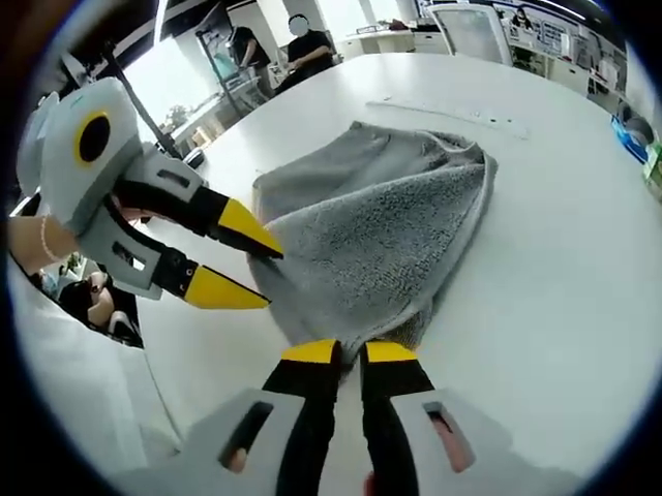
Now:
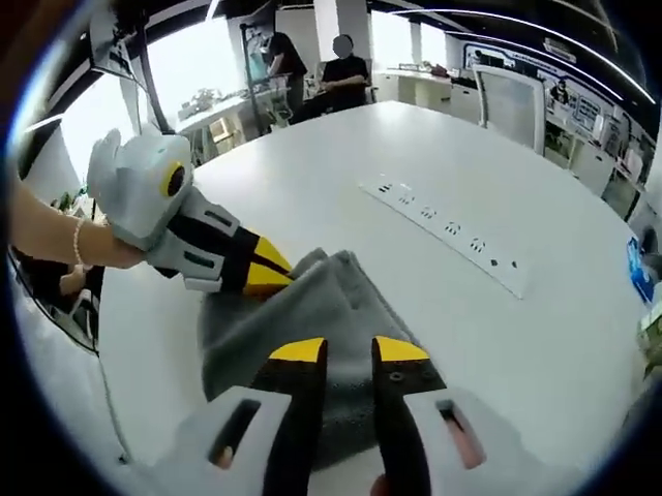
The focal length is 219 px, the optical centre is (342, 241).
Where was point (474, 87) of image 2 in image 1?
[435, 30]
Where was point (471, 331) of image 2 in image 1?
[496, 156]
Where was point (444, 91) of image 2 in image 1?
[407, 43]
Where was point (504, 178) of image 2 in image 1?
[480, 80]
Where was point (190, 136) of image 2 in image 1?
[177, 149]
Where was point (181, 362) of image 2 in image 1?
[243, 266]
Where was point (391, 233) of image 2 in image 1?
[405, 117]
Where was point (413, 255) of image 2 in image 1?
[428, 125]
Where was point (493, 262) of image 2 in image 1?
[493, 120]
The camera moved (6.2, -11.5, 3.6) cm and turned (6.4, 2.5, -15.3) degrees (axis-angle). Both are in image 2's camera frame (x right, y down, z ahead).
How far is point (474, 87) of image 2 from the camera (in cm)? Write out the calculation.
Same point in image 1: (435, 30)
Lens distortion: too large to triangulate
Estimated depth: about 166.0 cm
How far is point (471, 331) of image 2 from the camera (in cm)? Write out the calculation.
Same point in image 1: (496, 156)
Lens distortion: too large to triangulate
Estimated depth: about 17.4 cm
